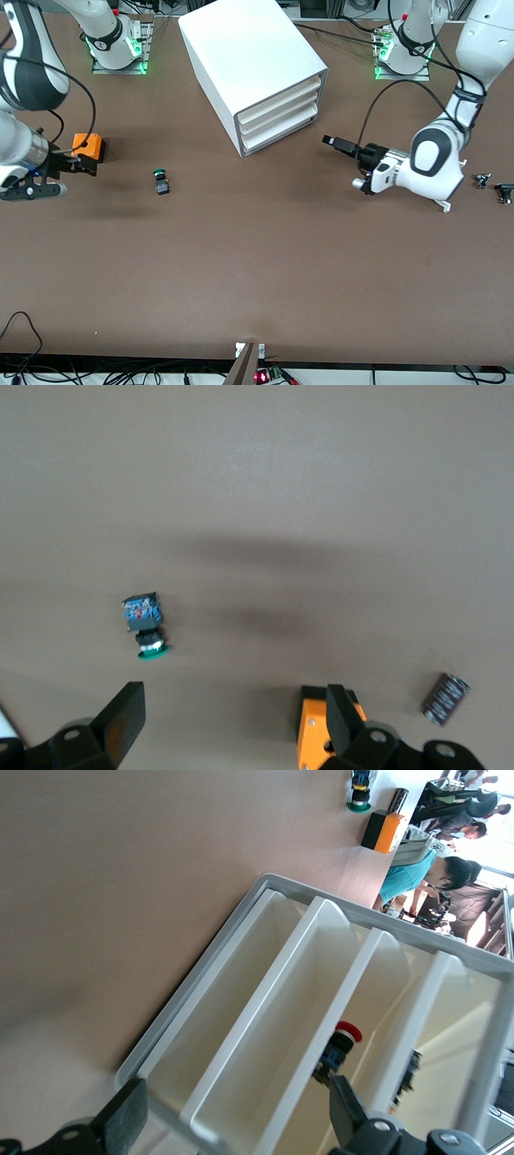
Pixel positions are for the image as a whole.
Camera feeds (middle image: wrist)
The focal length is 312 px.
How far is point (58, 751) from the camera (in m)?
0.099
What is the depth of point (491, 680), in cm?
40.2
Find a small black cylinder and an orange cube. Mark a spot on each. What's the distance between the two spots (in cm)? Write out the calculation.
Small black cylinder: pixel (444, 699), depth ≈ 38.8 cm
Orange cube: pixel (317, 738), depth ≈ 36.1 cm
Offset in the image plane ≈ 16.9 cm
Depth offset = 38.8 - 36.1 = 2.7 cm
Total distance = √(offset in the image plane² + depth offset²) = √(16.9² + 2.7²) = 17.1 cm
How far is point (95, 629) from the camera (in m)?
0.407
